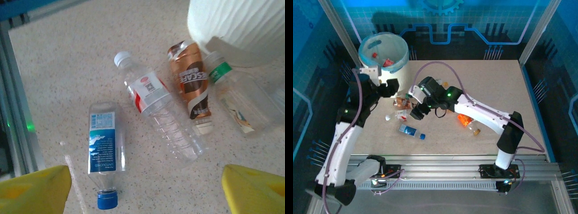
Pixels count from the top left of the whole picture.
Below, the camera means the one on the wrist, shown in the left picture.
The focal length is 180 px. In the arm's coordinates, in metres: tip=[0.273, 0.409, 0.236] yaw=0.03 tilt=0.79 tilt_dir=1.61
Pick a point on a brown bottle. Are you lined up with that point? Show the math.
Brown bottle: at (191, 91)
Going straight down, the gripper lands at: (147, 169)
Offset right in the picture ~ 0.076 m
Offset up in the picture ~ 0.122 m
Picture right, in the arm's axes = (cos(yaw), sin(yaw)) = (cos(0.03), sin(0.03)) = (1.000, 0.030)
Picture up, in the arm's axes = (-sin(yaw), cos(yaw)) = (-0.030, 1.000)
Move = offset right * picture right + offset up * picture up = 0.076 * (1.000, 0.030) + 0.122 * (-0.030, 1.000) = (0.072, 0.124) m
New position = tip + move = (0.273, 0.409) + (0.072, 0.124) = (0.345, 0.533) m
Distance to move = sqrt(0.072**2 + 0.124**2) = 0.143 m
Lined up (within 0.02 m)? 0.143 >= 0.02, so no
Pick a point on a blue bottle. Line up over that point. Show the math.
Blue bottle: at (106, 154)
Going straight down, the gripper lands at: (147, 169)
Offset right in the picture ~ -0.060 m
Offset up in the picture ~ 0.023 m
Picture right, in the arm's axes = (cos(yaw), sin(yaw)) = (cos(0.03), sin(0.03)) = (1.000, 0.030)
Picture up, in the arm's axes = (-sin(yaw), cos(yaw)) = (-0.030, 1.000)
Move = offset right * picture right + offset up * picture up = -0.060 * (1.000, 0.030) + 0.023 * (-0.030, 1.000) = (-0.061, 0.021) m
New position = tip + move = (0.273, 0.409) + (-0.061, 0.021) = (0.212, 0.430) m
Distance to move = sqrt((-0.061)**2 + 0.021**2) = 0.065 m
Lined up before the move (within 0.02 m)? 0.065 >= 0.02, so no
